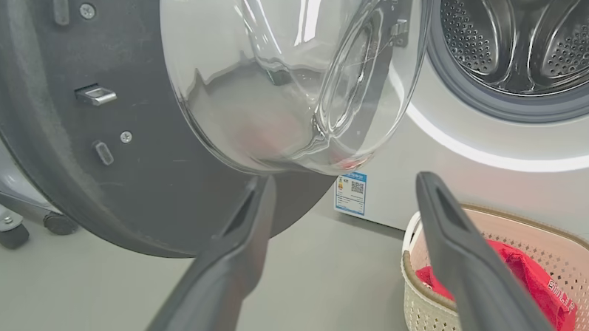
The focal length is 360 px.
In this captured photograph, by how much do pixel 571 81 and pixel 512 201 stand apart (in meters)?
0.208

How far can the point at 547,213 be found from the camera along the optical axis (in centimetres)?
54.2

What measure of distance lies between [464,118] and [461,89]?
0.047 meters

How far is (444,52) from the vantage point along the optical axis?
1.758 ft

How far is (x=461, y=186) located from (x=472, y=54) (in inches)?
8.88

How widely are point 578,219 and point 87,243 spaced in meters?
0.786

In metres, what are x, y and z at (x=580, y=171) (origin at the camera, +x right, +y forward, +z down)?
(0.431, 0.495, 0.011)

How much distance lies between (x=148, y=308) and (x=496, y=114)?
0.598 meters

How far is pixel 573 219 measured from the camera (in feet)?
1.729

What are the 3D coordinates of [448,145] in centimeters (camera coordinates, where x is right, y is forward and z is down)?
(25.7, 58.1, -3.1)

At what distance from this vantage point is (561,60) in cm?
50.0

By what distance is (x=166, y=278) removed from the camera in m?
0.599

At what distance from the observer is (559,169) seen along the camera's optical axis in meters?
0.512

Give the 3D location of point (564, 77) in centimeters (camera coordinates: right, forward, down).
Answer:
(41.5, 50.2, -13.4)

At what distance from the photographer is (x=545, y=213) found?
54.5cm

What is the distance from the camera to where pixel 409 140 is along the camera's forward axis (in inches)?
23.79

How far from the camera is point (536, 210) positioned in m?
0.550
